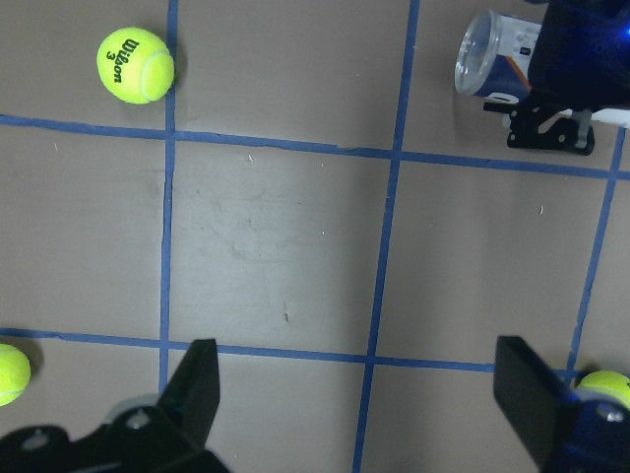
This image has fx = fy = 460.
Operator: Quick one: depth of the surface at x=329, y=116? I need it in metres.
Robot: 0.482 metres
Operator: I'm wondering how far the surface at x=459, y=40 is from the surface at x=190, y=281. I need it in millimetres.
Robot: 384 millimetres
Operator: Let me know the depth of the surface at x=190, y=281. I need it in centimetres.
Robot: 51.8 centimetres
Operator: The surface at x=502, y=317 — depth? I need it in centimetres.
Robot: 53.4 centimetres
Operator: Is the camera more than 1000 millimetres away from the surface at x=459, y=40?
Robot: No
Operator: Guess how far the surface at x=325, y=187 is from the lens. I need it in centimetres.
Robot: 49.8 centimetres
